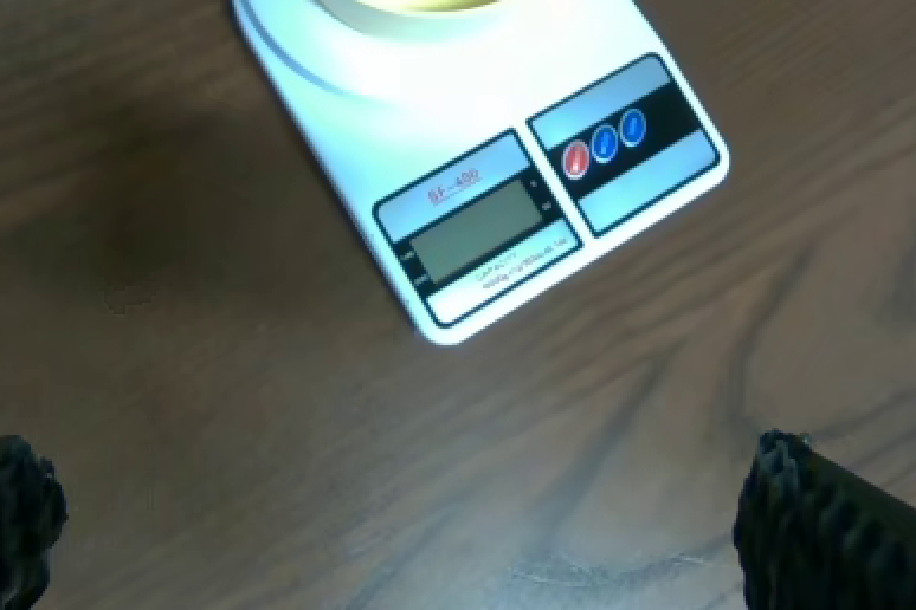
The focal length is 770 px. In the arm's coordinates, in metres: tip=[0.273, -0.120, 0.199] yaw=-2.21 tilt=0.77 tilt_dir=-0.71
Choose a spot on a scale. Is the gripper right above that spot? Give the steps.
Scale: pixel (512, 138)
Where the gripper would land: (362, 474)
Offset right in the image ~ 0.055 m
Offset up in the image ~ 0.129 m
Image right, in the arm's axes = (cos(yaw), sin(yaw)) = (cos(-2.21), sin(-2.21)) = (-0.597, -0.803)
Image up, in the arm's axes = (-sin(yaw), cos(yaw)) = (0.803, -0.597)
Move = offset right * image right + offset up * image up = 0.055 * (-0.597, -0.803) + 0.129 * (0.803, -0.597) = (0.071, -0.121) m
Goal = tip + move = (0.273, -0.120) + (0.071, -0.121) = (0.344, -0.241) m
Distance to move = sqrt(0.071**2 + (-0.121)**2) = 0.140 m
Lined up (within 0.02 m)? 0.140 >= 0.02, so no
